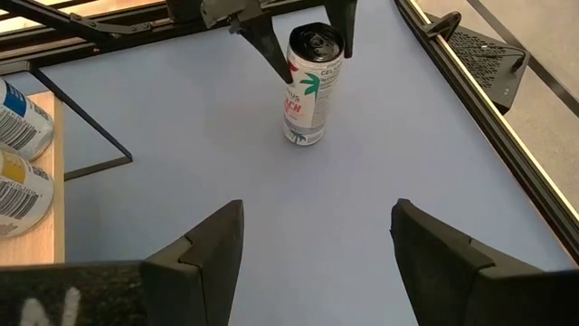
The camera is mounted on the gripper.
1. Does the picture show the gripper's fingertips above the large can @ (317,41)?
Nope
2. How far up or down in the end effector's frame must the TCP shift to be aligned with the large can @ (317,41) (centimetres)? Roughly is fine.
7 up
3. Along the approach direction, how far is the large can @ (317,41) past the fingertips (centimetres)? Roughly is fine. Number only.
22
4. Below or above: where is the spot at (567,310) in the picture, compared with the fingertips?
Below
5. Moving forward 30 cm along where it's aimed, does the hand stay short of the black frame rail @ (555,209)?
Nope
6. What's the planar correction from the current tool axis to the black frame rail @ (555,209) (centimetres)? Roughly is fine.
32 to the right and 13 down
